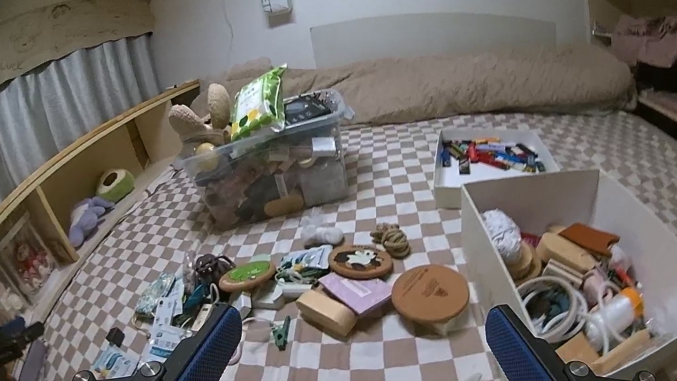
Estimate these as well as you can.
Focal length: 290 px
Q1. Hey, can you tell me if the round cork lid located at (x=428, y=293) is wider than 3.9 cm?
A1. yes

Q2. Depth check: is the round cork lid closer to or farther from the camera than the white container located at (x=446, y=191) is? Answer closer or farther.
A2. closer

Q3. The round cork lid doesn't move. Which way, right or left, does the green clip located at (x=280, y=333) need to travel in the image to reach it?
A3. right

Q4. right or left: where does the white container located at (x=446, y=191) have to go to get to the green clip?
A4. left

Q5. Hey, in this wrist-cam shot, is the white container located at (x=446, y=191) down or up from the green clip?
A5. up

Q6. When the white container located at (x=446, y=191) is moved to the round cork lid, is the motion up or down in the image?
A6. down

